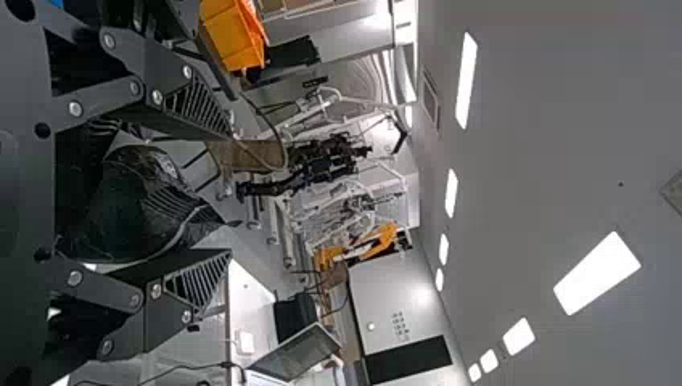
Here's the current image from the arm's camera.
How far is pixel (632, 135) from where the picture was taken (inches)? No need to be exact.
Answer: 81
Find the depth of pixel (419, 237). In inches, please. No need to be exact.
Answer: 329
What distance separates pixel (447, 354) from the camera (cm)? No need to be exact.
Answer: 807
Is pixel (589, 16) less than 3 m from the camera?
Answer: Yes
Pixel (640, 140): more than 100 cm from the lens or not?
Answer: Yes
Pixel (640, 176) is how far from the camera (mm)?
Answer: 2070
